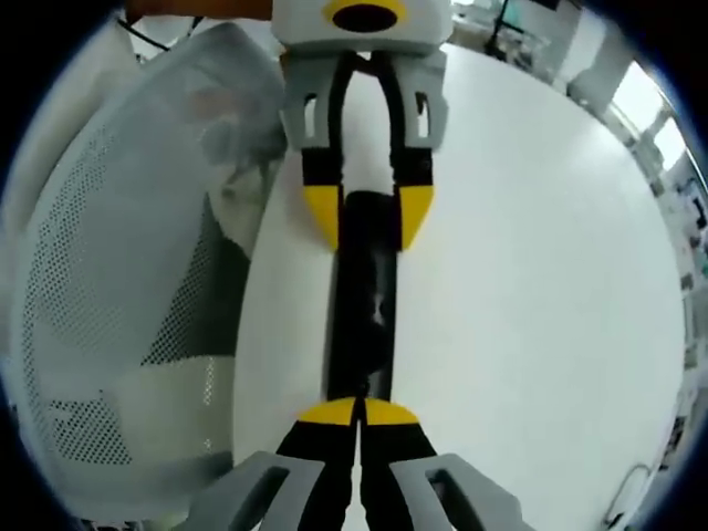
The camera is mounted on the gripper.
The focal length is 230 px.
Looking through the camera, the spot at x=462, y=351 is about 14.5 cm away.
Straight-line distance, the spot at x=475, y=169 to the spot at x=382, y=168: 9.5 cm.
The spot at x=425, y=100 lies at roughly 9.8 cm from the camera.
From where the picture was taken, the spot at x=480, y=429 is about 12.8 cm away.
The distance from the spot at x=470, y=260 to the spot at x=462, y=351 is 6.8 cm.
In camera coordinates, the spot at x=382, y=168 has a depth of 18.7 cm.
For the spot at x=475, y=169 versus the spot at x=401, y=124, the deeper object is the spot at x=475, y=169.
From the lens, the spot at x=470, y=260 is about 16.3 cm away.
